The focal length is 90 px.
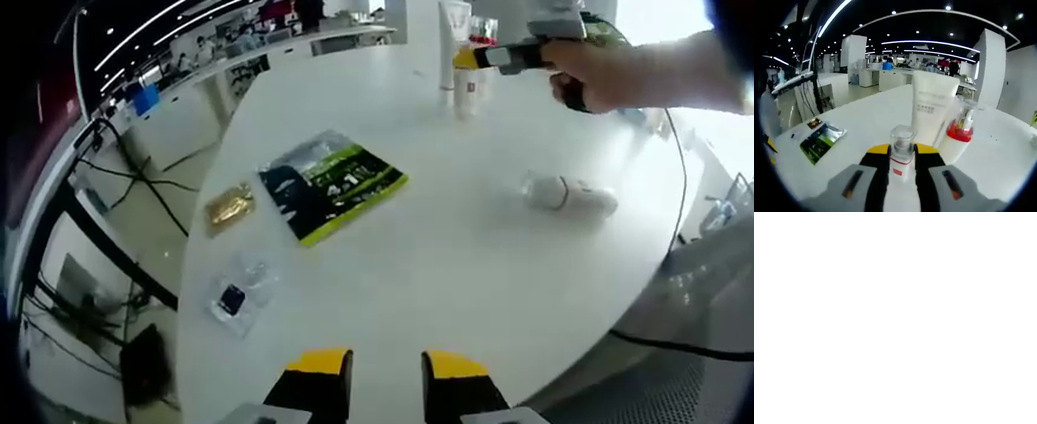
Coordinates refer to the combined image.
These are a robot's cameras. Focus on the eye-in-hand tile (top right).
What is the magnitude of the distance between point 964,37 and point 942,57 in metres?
2.267

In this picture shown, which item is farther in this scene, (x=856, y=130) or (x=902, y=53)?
(x=902, y=53)

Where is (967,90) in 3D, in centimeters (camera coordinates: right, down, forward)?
(215.4, -41.9, 247.0)

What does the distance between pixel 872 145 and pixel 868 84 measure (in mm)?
3741

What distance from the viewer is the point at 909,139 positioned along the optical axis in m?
0.094

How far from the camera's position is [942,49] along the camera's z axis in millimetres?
4568

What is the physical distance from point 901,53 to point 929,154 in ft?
19.782

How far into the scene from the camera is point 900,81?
2696 millimetres

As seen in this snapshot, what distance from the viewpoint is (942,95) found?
0.345 ft

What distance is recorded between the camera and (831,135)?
208 millimetres

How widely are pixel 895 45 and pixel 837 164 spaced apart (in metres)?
6.274

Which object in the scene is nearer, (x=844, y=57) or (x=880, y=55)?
(x=844, y=57)

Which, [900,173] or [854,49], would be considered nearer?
[900,173]

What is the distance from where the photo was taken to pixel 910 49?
16.423 feet

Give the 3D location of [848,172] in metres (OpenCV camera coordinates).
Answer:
(-0.038, 0.049, 0.045)

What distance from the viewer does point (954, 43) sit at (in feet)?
10.712

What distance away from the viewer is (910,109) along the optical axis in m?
0.425
